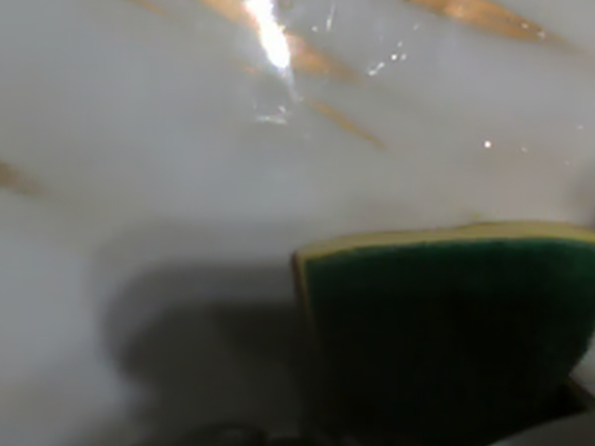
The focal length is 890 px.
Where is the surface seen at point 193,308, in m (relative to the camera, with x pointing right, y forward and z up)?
(-0.024, 0.207, -0.020)

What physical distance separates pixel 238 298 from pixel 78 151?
0.049 metres

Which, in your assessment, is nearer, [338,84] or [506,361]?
[506,361]

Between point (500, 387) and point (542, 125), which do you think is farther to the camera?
point (542, 125)

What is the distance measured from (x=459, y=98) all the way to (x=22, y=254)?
0.106 metres

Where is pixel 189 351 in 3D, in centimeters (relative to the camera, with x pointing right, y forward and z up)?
(-2.5, 20.8, -3.0)

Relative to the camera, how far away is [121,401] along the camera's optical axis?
0.208m

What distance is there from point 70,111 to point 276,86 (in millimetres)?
47

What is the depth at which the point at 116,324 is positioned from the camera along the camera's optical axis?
0.206 metres

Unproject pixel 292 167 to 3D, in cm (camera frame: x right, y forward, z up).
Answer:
(-0.1, 20.6, 1.3)

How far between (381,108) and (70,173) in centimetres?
7.3

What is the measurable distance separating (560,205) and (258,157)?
0.236 ft

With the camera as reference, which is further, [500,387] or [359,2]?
[359,2]

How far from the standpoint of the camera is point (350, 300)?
161mm

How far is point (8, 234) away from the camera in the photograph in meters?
0.203

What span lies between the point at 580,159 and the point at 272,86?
7.4 cm

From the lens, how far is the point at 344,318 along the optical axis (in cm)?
16.2

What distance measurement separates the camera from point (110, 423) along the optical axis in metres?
0.208

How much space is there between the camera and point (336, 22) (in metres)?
0.204

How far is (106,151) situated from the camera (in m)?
0.202

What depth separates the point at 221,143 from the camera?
0.670 feet
